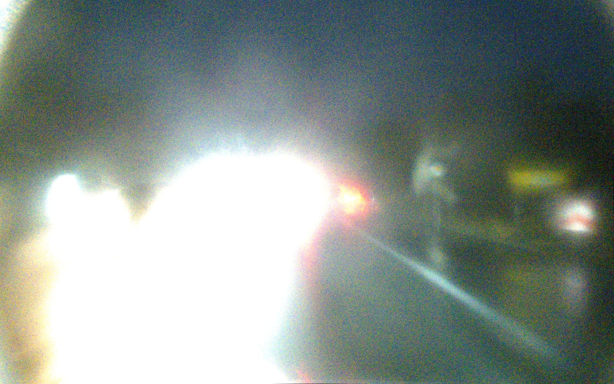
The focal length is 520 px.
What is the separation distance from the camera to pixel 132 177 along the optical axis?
11.5 m

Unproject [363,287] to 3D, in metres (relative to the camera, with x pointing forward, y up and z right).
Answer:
(8.01, -1.46, 0.80)

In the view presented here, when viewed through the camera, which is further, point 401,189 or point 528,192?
point 401,189

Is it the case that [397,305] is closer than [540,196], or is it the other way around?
[397,305]

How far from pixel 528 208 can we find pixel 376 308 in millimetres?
13516

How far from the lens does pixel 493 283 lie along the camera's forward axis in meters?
18.5

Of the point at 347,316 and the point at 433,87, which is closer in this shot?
the point at 347,316

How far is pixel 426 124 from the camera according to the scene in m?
27.1

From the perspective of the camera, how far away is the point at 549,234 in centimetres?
1357

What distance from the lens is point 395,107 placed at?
27113 mm

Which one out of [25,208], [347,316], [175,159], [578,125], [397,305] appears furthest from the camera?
[25,208]

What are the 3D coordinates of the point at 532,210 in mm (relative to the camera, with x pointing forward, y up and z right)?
(18368, -716, 7837)

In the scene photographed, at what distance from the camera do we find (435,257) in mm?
27061

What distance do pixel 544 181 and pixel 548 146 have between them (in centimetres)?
120

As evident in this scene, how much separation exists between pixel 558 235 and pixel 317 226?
42.6 feet

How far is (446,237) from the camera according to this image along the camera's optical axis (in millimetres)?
26876

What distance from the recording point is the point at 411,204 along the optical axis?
1070 inches

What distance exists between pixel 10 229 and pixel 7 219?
4.82 m

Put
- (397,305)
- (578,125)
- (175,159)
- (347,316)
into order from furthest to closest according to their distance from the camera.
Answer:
(578,125) → (175,159) → (397,305) → (347,316)

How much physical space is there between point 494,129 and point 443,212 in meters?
9.00

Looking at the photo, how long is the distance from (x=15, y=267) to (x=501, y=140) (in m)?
15.5

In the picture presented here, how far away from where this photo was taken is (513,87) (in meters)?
18.3

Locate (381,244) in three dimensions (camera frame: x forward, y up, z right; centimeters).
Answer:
(1466, -151, 197)
